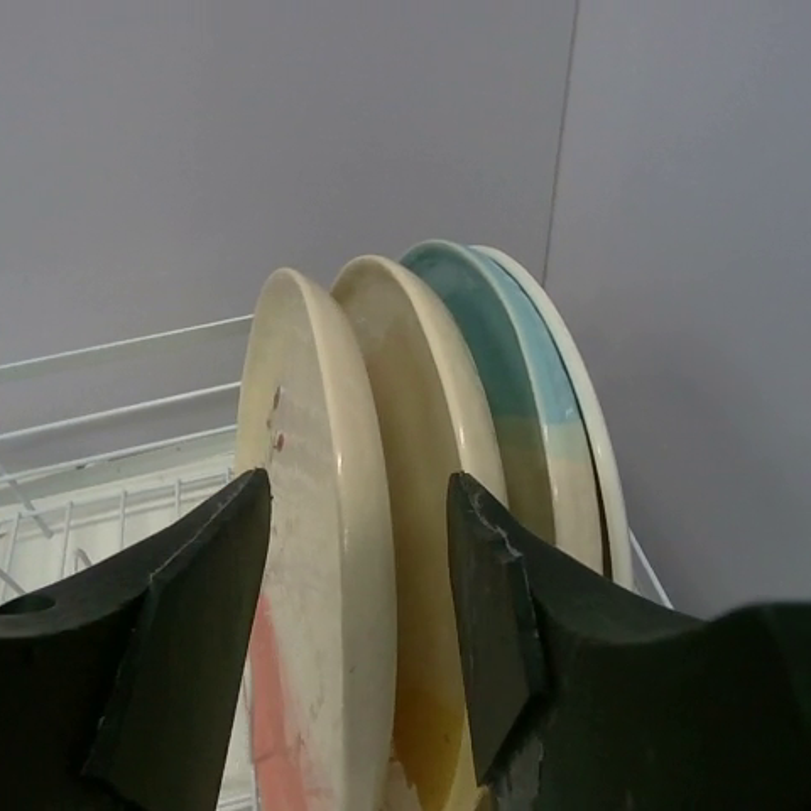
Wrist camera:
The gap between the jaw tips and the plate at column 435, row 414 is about 3.8 cm.
